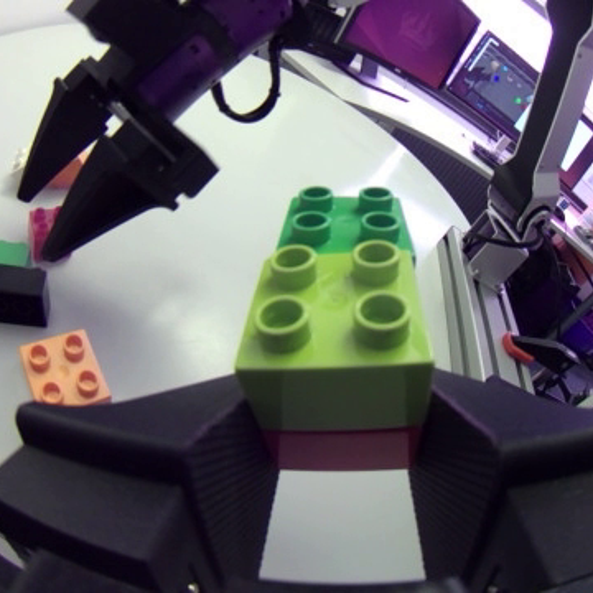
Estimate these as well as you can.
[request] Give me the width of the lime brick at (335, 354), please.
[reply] 35 mm
